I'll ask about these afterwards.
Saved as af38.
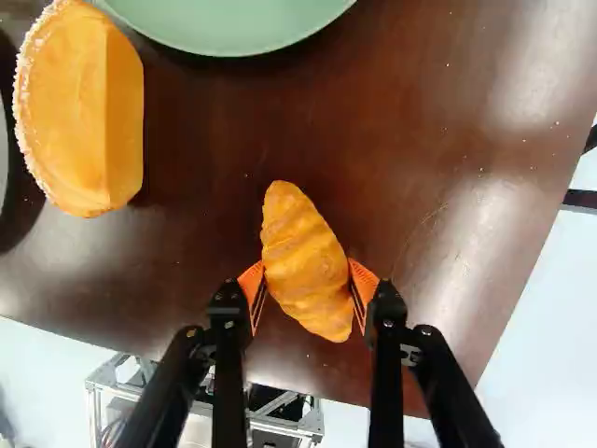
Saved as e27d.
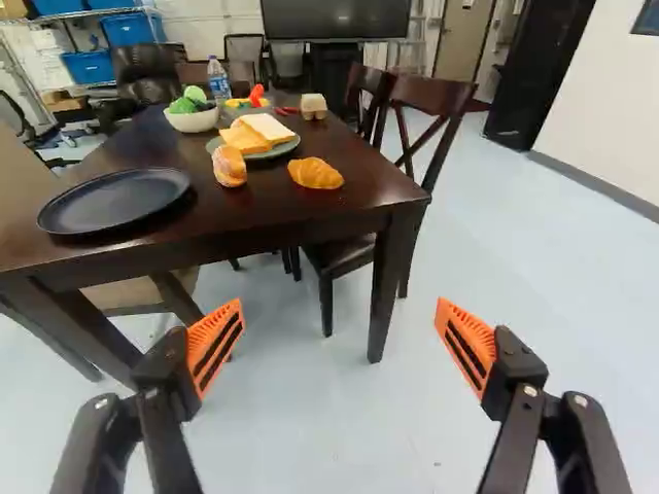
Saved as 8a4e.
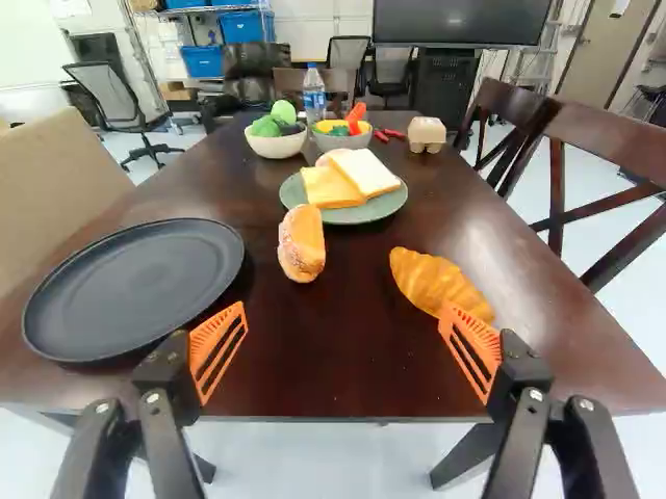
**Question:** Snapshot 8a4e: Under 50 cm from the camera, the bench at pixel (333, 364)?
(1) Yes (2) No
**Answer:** 1

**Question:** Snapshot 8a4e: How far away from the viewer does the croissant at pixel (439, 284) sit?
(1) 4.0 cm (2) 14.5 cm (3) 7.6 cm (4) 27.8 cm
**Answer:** 4

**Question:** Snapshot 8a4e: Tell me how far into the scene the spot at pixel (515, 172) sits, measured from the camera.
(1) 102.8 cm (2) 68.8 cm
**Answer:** 2

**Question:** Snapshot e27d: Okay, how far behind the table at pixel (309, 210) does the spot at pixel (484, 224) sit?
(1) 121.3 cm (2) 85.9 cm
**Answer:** 1

